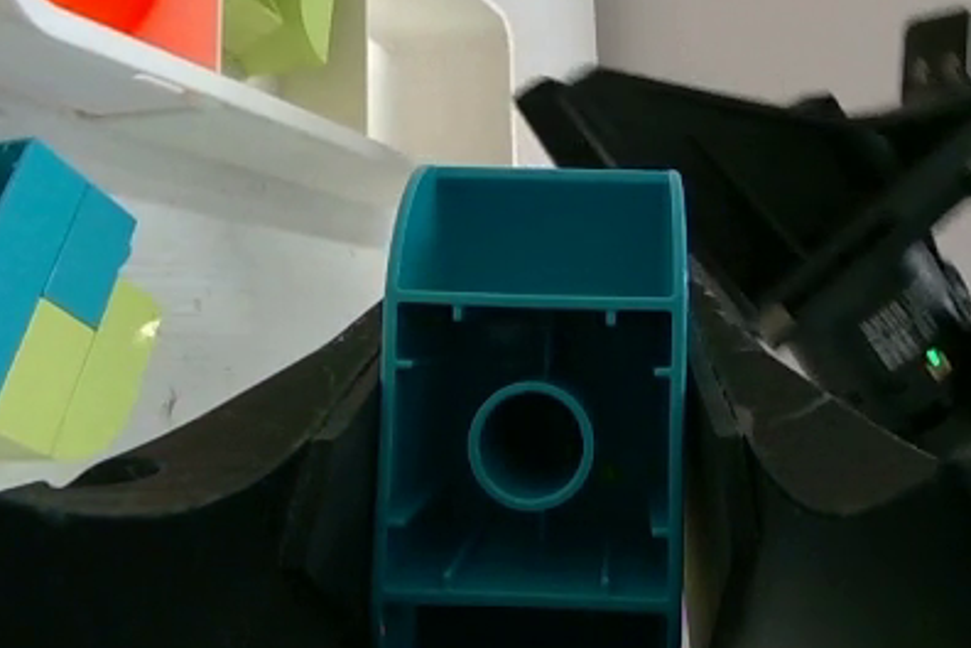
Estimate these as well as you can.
**Taking min over x of the image's centre point and the yellow-green block at (104, 396), which would be picked, the object or the centre?**
the object

**Turning the camera which way, left or right, would succeed in moving the yellow-green block at (104, 396) toward the centre of the frame?**
left

**Which is nearer to bumping into the bottom border of the picture: the teal block at (94, 254) or the yellow-green block at (104, 396)?**
the yellow-green block

